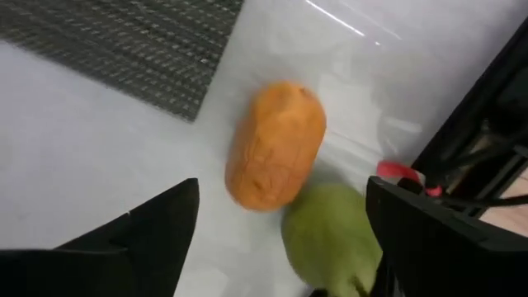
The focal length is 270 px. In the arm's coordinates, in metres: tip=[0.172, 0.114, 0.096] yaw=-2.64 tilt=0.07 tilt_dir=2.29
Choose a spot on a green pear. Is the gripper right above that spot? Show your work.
Green pear: pixel (331, 239)
Spot straight below the gripper: (280, 142)
Gap right in the image: about 0.033 m
Gap up in the image: about -0.060 m
Image right, in the arm's axes = (cos(yaw), sin(yaw)) = (cos(-2.64), sin(-2.64)) = (-0.877, -0.481)
Image up, in the arm's axes = (-sin(yaw), cos(yaw)) = (0.481, -0.877)
Move = gap right * image right + gap up * image up = 0.033 * (-0.877, -0.481) + (-0.060) * (0.481, -0.877) = (-0.058, 0.037) m
Target = tip + move = (0.172, 0.114) + (-0.058, 0.037) = (0.114, 0.151) m
Length of the move = sqrt((-0.058)^2 + 0.037^2) = 0.069 m
Lined up (within 0.02 m)? 0.069 >= 0.02, so no
